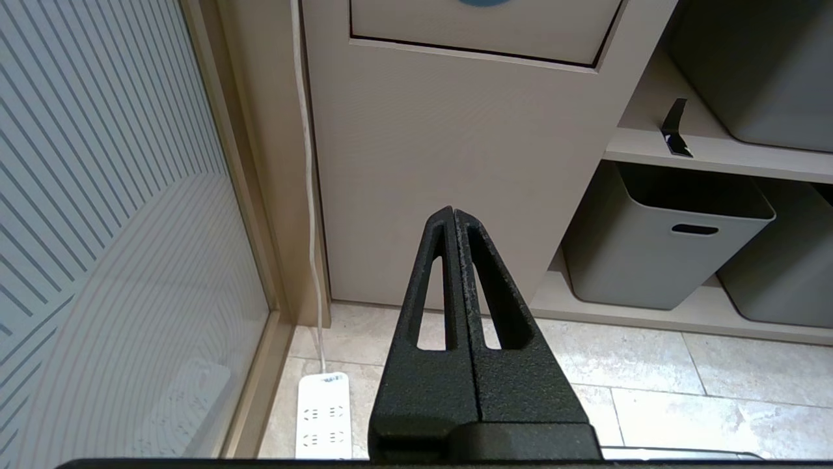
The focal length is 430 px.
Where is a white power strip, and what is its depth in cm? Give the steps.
Position in the image: (322, 434)
Edge pixels: (297, 415), (350, 415)
Size in the image = 350 − 297 = 53 px
Actual size ≈ 9.0 cm
Depth = focal length × actual size / size in the image = 430 × 9.0 / 53 = 73.0 cm
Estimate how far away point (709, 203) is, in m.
0.846
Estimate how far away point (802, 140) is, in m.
0.619
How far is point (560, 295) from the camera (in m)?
0.921
